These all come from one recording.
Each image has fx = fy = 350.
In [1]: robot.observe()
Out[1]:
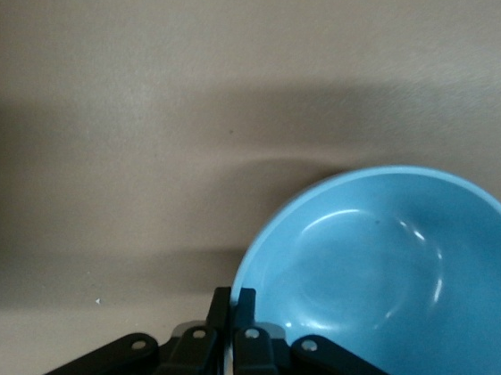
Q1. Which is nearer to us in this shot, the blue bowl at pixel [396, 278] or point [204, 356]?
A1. Point [204, 356] is nearer the lens.

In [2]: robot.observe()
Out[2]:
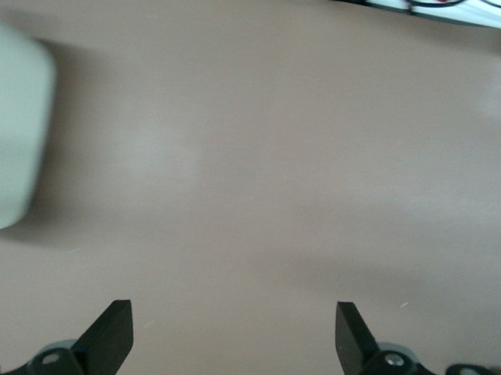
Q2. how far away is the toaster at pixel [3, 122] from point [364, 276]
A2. About 18.2 in, straight-line.

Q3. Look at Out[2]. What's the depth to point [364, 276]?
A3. About 17.6 in.

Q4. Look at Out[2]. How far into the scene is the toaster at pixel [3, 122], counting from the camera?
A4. About 14.9 in from the camera.

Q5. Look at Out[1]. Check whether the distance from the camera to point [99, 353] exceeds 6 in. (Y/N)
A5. N

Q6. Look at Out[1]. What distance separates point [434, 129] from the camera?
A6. I'd say 7.0 in.

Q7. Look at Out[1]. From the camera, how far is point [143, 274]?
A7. Roughly 7.4 in.

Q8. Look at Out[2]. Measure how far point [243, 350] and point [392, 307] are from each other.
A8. ~8.0 in

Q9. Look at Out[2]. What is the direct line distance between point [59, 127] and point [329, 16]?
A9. About 15.0 in, straight-line.

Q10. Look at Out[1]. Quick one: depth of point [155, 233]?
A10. 7.2 in from the camera.

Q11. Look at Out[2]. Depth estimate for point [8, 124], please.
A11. 15.2 in from the camera.

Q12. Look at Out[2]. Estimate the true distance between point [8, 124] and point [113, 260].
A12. Roughly 7.9 in.

